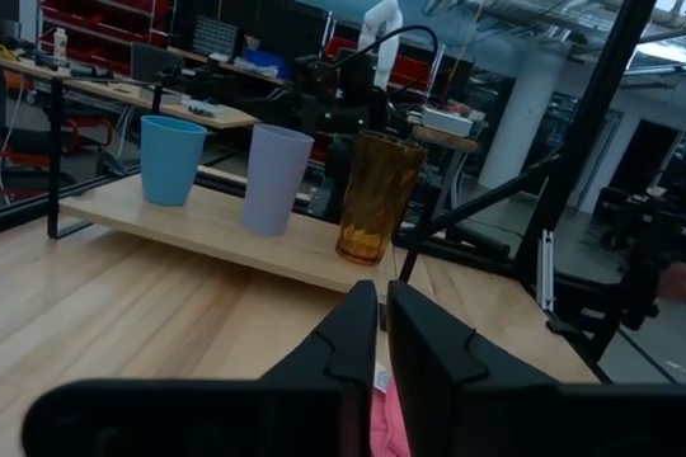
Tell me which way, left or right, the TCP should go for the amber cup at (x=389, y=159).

right

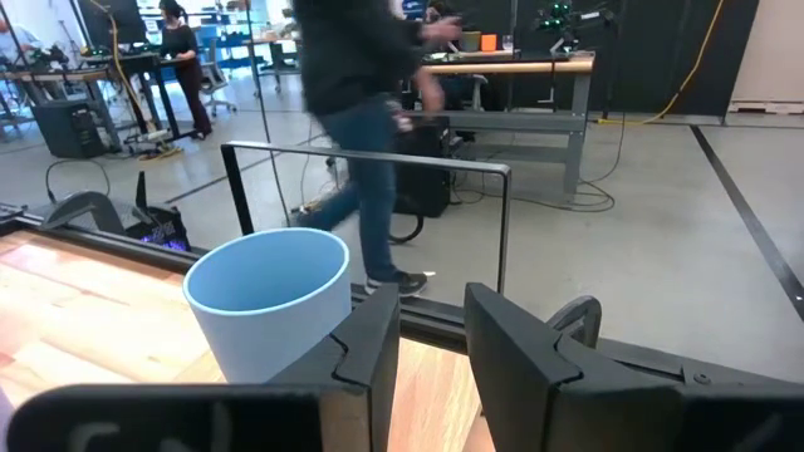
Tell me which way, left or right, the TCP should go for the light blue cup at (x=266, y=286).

left

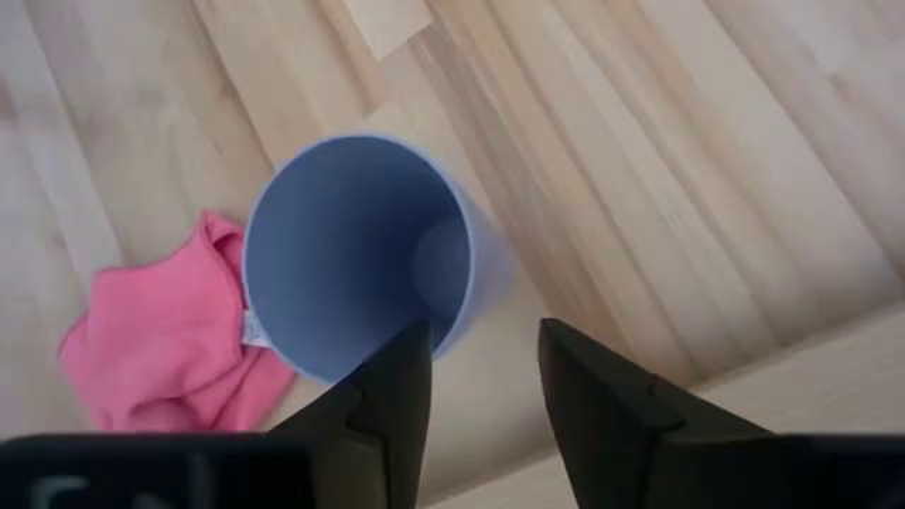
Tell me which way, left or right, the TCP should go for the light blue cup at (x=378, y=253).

left

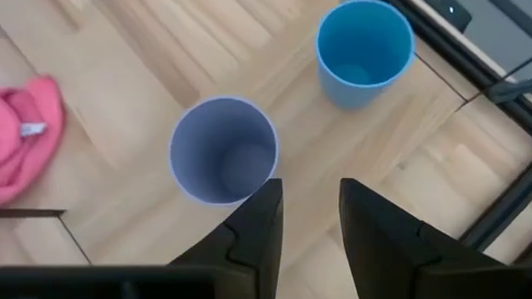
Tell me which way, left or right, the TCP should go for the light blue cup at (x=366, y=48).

right

